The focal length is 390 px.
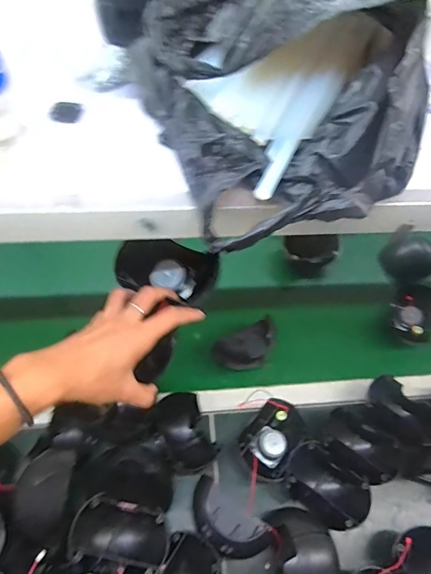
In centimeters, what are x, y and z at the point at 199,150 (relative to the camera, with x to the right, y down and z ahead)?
(-1.3, -10.9, 31.3)

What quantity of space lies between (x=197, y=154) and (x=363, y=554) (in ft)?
2.21

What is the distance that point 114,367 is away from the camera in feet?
1.22

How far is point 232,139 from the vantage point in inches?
12.31

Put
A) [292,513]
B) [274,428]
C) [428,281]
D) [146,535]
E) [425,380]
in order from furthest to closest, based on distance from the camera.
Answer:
[428,281]
[425,380]
[274,428]
[292,513]
[146,535]

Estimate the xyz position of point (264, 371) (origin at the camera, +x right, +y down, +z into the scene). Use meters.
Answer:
(0.112, 0.193, 0.895)

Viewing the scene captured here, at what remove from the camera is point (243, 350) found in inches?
28.70

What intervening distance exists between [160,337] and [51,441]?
369 millimetres

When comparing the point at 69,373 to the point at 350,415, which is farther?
the point at 350,415

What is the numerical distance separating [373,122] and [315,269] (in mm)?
627

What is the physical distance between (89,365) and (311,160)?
263 millimetres

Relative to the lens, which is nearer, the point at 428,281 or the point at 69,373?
the point at 69,373

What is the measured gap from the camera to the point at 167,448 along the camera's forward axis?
0.63 metres

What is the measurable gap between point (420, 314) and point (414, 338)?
0.05m

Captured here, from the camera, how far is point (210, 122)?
0.33 meters

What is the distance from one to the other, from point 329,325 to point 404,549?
1.417 ft

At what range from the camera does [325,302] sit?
89.1cm

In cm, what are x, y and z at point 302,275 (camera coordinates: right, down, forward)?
(20.2, -2.7, 91.6)

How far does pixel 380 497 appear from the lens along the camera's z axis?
2.212ft

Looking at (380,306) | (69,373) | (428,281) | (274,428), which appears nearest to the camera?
(69,373)

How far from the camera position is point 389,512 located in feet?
2.17

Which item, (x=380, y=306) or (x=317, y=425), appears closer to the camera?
(x=317, y=425)

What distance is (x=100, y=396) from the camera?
37.0cm
